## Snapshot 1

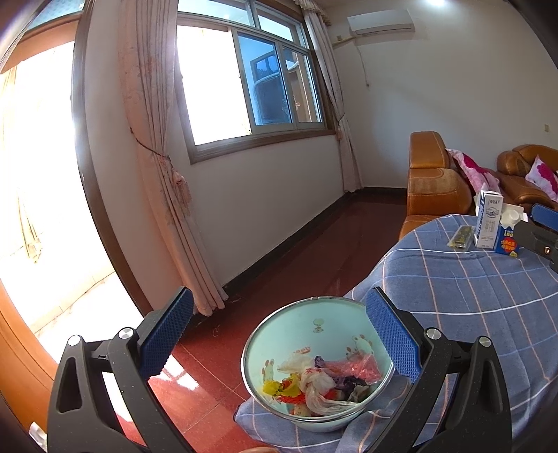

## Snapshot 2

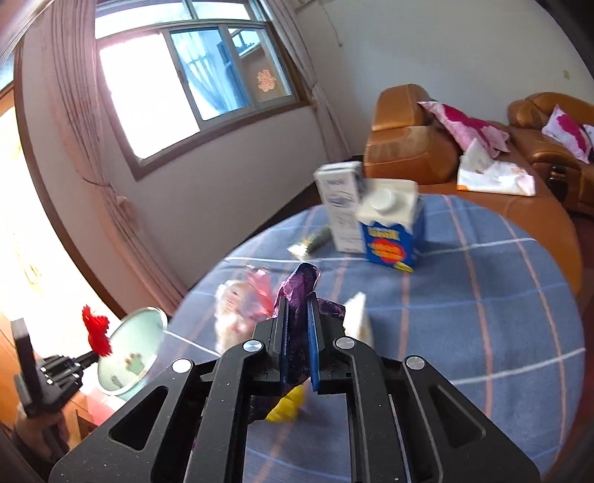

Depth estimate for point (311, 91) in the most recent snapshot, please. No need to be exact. The camera is separated from point (311, 91) in the most recent snapshot by 2.0 m.
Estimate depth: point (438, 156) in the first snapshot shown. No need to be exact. The range from the camera to point (438, 156) in the first snapshot shown is 1.1 m.
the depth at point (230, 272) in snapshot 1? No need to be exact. Point (230, 272) in snapshot 1 is at a depth of 1.3 m.
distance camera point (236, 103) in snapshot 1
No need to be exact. The depth of point (236, 103) in snapshot 1 is 1.3 m.
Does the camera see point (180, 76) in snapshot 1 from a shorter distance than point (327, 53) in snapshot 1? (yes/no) Yes
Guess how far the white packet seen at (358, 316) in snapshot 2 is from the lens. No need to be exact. The white packet seen at (358, 316) in snapshot 2 has a depth from the camera of 0.2 m.
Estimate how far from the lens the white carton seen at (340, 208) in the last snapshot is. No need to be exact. The photo places the white carton seen at (340, 208) in the last snapshot at a depth of 0.3 m.
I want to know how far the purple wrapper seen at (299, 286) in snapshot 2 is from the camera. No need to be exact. Seen from the camera, the purple wrapper seen at (299, 286) in snapshot 2 lies at a depth of 0.1 m.
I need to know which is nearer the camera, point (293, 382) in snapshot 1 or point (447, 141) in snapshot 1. Looking at point (293, 382) in snapshot 1 and point (447, 141) in snapshot 1, what sits nearer the lens is point (293, 382) in snapshot 1.
